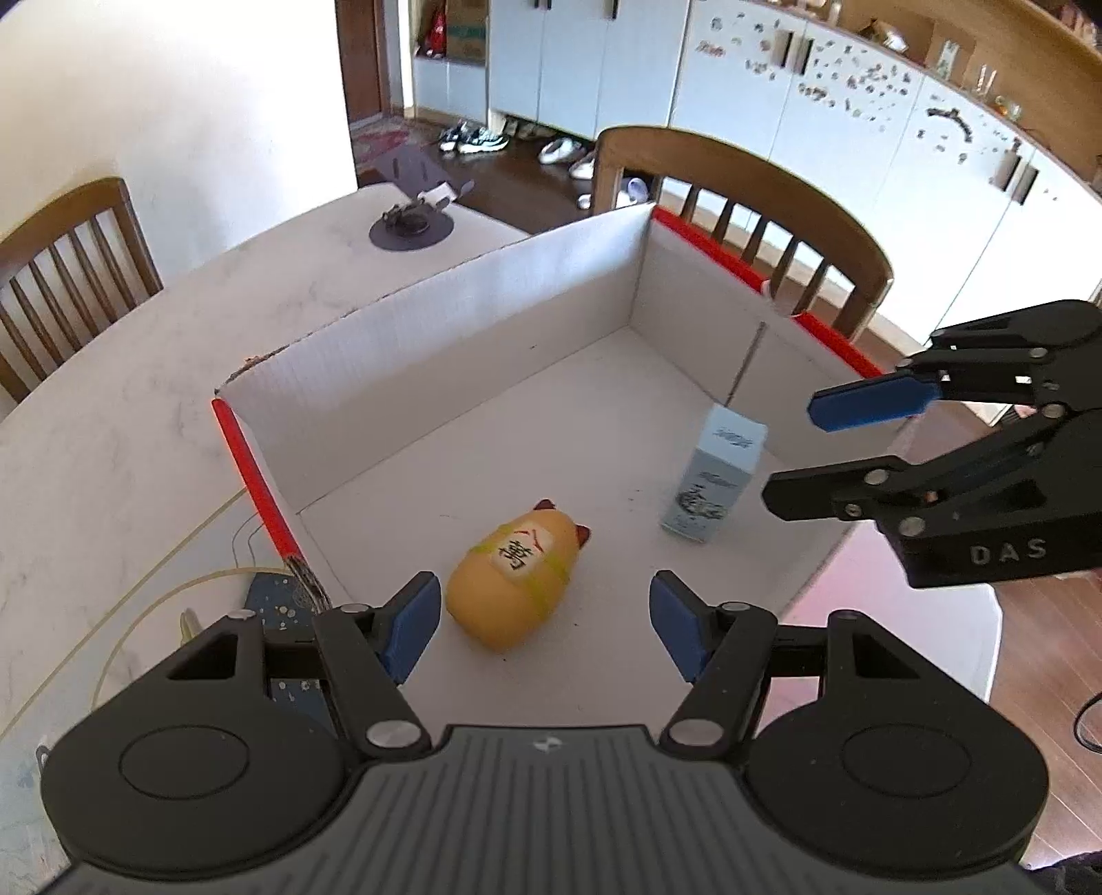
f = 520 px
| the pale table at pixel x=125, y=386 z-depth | 32.8 centimeters |
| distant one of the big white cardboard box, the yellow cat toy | The big white cardboard box |
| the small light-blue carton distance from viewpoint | 24.6 centimeters |
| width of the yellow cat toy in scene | 4.7 centimeters |
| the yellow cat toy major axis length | 7.3 centimeters |
